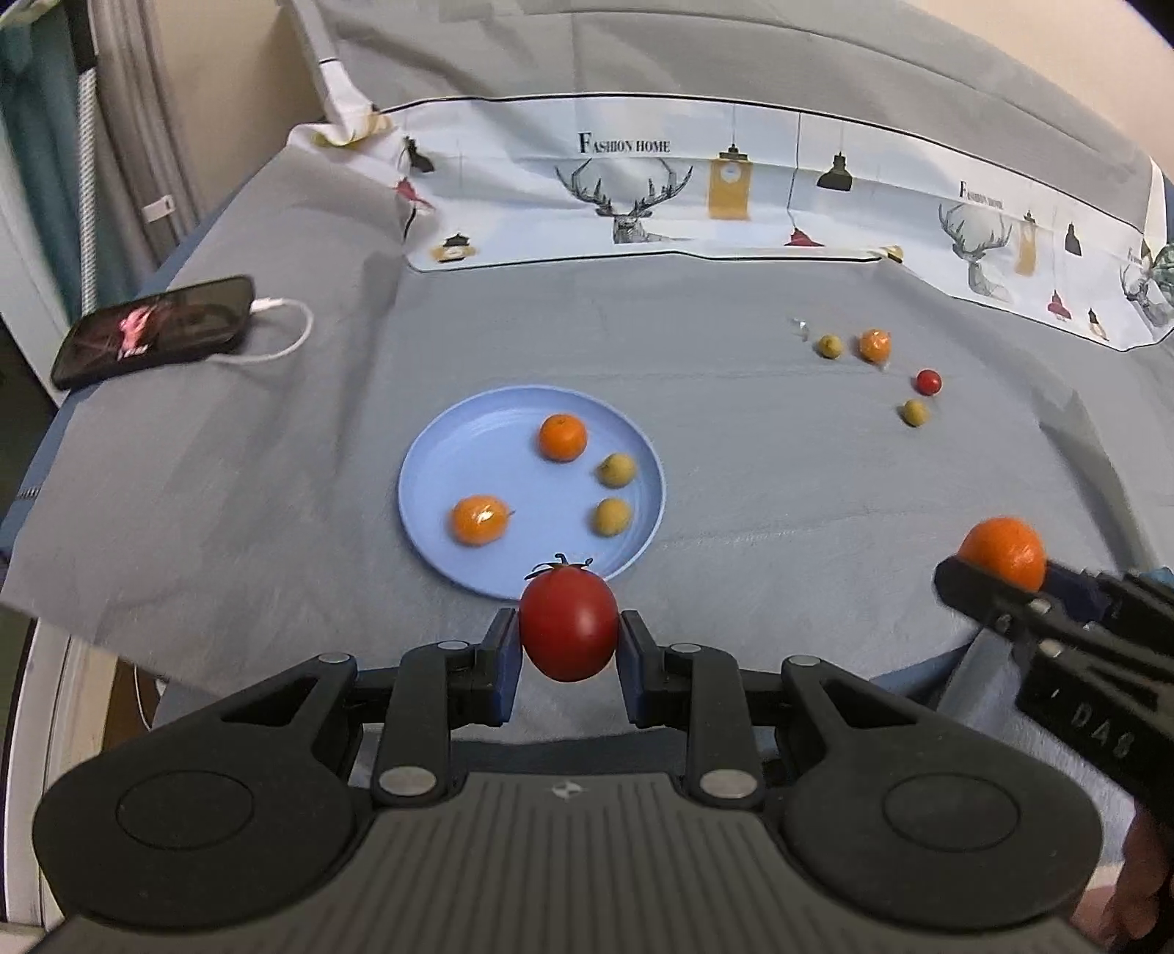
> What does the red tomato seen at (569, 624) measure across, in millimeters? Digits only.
26
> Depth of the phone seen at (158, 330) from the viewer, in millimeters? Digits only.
277
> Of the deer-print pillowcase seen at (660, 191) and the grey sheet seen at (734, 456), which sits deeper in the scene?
deer-print pillowcase
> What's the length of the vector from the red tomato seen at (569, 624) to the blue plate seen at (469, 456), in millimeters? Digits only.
317
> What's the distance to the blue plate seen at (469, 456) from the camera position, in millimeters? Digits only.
434
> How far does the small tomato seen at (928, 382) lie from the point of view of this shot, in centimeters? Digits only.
51.8
